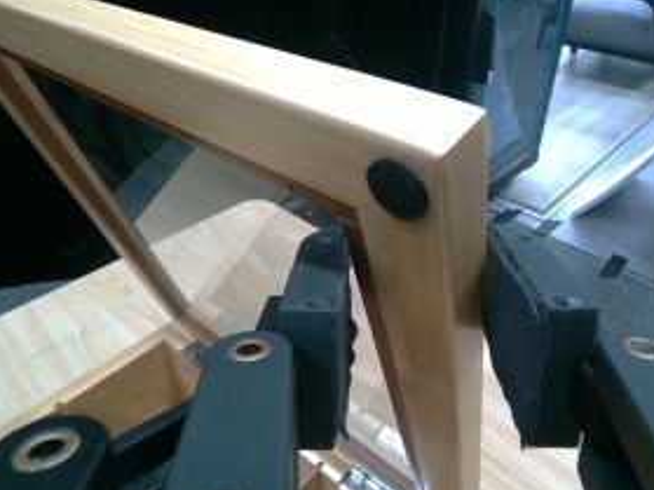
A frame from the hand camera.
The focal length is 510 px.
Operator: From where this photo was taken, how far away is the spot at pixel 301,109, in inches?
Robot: 3.1 in
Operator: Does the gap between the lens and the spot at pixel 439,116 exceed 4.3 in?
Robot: no
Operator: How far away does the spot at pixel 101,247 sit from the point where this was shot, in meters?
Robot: 1.346 m
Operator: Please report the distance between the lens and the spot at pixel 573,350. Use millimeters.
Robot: 70 mm
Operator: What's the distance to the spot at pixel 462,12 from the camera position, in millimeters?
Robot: 1216 mm
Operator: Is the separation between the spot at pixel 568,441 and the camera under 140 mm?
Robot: yes
